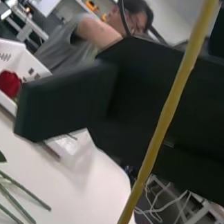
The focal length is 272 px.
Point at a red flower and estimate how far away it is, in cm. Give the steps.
Pixel: (8, 84)
Edge pixels: (1, 91), (16, 73)
Span in pixels = √((16 − 1)² + (91 − 73)²) = 23 px
Actual span ≈ 5.8 cm
Depth = focal length × actual span ÷ span in pixels = 272 × 5.8 ÷ 23 = 68.6 cm
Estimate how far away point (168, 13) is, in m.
5.574
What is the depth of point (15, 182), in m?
0.481
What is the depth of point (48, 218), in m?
0.487
